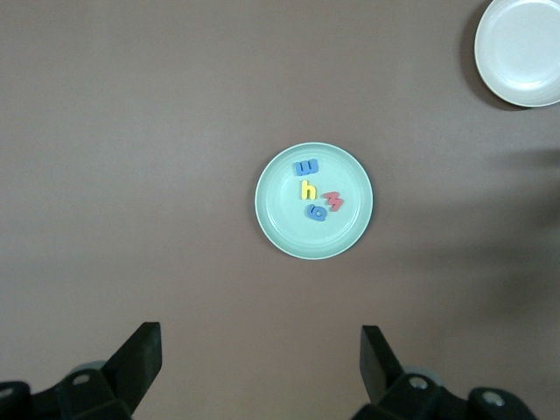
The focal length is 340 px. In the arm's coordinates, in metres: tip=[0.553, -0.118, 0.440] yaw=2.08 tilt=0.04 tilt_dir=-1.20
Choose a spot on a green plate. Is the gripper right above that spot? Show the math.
Green plate: pixel (292, 225)
Where the gripper would land: (286, 228)
Gap right in the image ≈ 0.011 m
Gap up in the image ≈ 0.005 m
Image right, in the arm's axes = (cos(yaw), sin(yaw)) = (cos(2.08), sin(2.08)) = (-0.487, 0.873)
Image up, in the arm's axes = (-sin(yaw), cos(yaw)) = (-0.873, -0.487)
Move = gap right × image right + gap up × image up = 0.011 × (-0.487, 0.873) + 0.005 × (-0.873, -0.487) = (-0.010, 0.007) m
Goal = tip + move = (0.553, -0.118) + (-0.010, 0.007) = (0.543, -0.111) m
Distance to move = √((-0.010)² + 0.007²) = 0.012 m
Lined up (within 0.02 m)? 0.012 < 0.02, so yes
